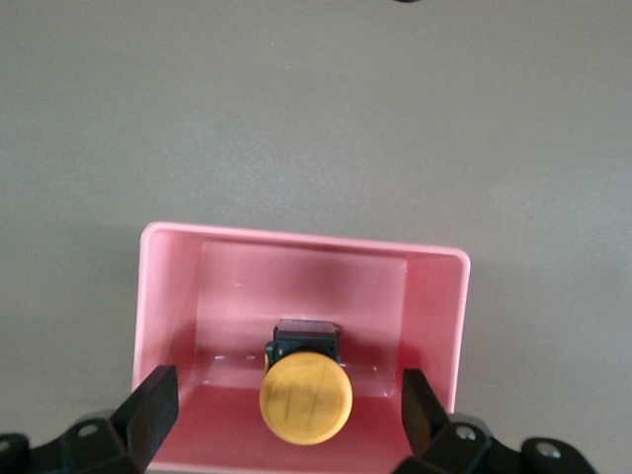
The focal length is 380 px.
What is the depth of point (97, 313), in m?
0.234
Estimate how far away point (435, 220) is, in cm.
24.2
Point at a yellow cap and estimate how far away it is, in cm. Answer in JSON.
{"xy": [306, 395], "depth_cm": 15.6}
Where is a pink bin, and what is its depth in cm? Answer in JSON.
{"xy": [218, 285], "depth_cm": 23.6}
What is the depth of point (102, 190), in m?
0.231
